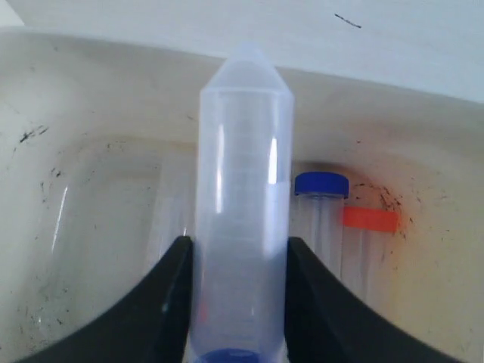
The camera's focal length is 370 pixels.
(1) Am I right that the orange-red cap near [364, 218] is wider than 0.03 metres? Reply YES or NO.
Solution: NO
